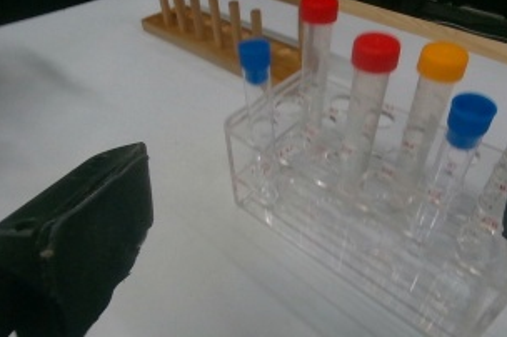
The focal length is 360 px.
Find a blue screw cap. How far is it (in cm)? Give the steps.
Pixel: (254, 49)
Edges: (254, 39), (254, 84)
Span in the image = 84 - 39 = 45 px
True span: about 2.2 cm
Distance = focal length * true span / span in the image = 360 * 2.2 / 45 = 17.6 cm
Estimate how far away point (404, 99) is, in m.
0.35
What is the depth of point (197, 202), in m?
0.25
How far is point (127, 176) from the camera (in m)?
0.07
